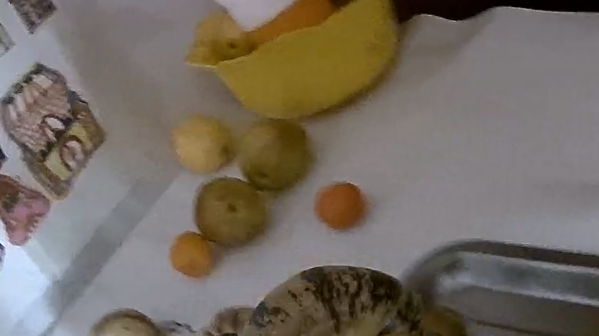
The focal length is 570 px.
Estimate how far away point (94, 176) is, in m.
0.481
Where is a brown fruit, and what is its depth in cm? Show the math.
Location: (230, 210)
Opposite edges: (195, 211), (267, 211)
Size in the image = 267 - 195 = 72 px
Physical size ~ 5.3 cm
Depth = focal length * physical size / size in the image = 570 * 5.3 / 72 = 42.0 cm
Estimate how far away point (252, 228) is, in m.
0.413
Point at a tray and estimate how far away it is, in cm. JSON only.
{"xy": [528, 305], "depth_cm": 28.0}
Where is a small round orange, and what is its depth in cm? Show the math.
Location: (339, 203)
Opposite edges: (315, 210), (365, 202)
Size in the image = sqrt((365 - 315)**2 + (210 - 202)**2) = 51 px
Physical size ~ 3.5 cm
Depth = focal length * physical size / size in the image = 570 * 3.5 / 51 = 39.1 cm
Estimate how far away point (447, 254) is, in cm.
31.7
